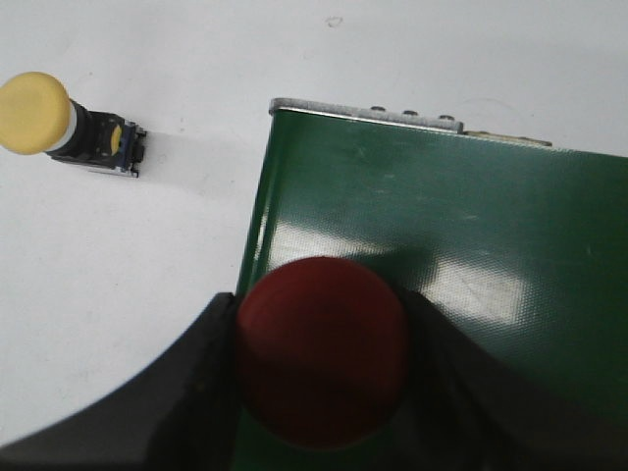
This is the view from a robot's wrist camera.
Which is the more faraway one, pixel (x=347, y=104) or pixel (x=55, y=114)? Pixel (x=347, y=104).
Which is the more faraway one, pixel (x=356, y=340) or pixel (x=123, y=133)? Pixel (x=123, y=133).
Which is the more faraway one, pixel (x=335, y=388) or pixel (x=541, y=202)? Pixel (x=541, y=202).
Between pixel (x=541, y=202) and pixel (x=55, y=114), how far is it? Approx. 8.2 inches.
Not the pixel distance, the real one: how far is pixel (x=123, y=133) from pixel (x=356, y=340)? Approx. 8.2 inches.
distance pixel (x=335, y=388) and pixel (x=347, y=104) Approx. 7.8 inches.
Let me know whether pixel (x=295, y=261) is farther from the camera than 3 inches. Yes.
